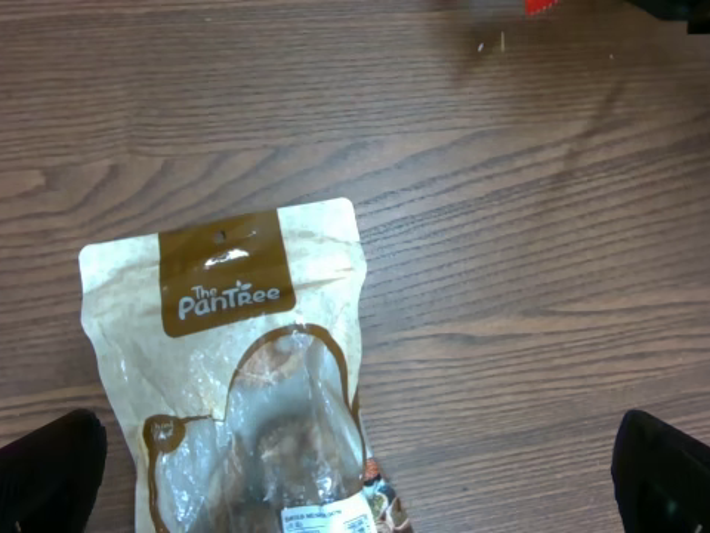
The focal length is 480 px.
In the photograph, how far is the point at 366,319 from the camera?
292 mm

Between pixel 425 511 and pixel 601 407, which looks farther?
pixel 601 407

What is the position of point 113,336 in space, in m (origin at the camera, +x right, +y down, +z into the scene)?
(-0.128, 0.037, 0.253)

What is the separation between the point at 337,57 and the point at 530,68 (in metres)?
0.131

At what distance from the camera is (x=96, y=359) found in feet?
0.850

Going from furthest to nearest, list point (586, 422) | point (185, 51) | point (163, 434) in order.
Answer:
point (586, 422) → point (185, 51) → point (163, 434)

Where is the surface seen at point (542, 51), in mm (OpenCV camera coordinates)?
(127, -146, 326)

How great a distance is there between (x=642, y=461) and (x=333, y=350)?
0.650ft

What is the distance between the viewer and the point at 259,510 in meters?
0.251

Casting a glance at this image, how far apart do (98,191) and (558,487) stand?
0.332 meters

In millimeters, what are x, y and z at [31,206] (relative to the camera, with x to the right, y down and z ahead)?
(-182, -34, 267)

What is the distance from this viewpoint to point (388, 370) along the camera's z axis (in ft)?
0.956

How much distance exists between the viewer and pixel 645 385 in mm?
318

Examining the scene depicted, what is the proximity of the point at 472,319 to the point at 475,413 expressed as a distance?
0.192 feet

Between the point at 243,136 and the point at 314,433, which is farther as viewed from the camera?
the point at 243,136

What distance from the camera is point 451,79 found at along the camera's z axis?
314 millimetres

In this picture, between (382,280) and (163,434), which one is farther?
(382,280)

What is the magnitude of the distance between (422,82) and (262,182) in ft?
0.402

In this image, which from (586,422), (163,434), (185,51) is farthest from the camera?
(586,422)

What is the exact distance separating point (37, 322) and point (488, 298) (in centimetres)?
26.4

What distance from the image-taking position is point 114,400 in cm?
26.5

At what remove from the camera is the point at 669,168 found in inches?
13.15

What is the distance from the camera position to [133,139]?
0.279 meters
